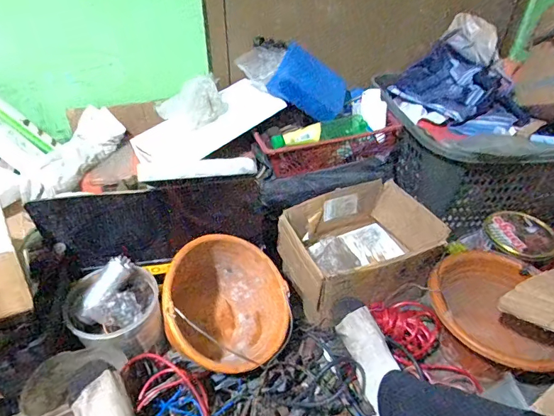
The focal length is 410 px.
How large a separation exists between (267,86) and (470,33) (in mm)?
561

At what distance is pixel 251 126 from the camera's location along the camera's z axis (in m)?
0.91

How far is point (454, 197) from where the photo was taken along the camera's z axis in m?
0.94

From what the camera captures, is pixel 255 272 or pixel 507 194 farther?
pixel 507 194

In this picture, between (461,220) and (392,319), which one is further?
(461,220)

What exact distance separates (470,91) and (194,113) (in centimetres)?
70.9

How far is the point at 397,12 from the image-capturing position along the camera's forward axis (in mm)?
1080

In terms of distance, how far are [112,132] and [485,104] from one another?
0.92 m

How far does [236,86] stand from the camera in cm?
94.0

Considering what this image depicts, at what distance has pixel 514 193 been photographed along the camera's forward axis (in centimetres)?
94.5

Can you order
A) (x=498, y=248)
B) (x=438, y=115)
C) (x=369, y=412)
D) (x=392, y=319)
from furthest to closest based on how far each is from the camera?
(x=438, y=115)
(x=498, y=248)
(x=392, y=319)
(x=369, y=412)

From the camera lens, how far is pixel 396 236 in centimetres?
96.1

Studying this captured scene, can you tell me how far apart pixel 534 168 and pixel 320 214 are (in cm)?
48.2

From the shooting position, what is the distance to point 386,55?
1151 millimetres

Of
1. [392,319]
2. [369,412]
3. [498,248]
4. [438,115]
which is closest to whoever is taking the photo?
[369,412]

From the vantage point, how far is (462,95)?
1.08 meters

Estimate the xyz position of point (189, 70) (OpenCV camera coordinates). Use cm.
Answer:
(-21.2, -33.2, 97.7)

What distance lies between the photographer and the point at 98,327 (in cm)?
73.0

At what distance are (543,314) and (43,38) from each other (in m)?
1.14

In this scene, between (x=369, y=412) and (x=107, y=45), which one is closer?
(x=369, y=412)

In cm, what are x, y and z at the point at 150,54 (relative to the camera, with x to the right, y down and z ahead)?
(-29.9, -36.3, 95.1)

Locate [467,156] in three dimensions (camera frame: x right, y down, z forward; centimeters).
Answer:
(38.7, -10.5, 84.2)

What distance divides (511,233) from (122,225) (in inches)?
32.70
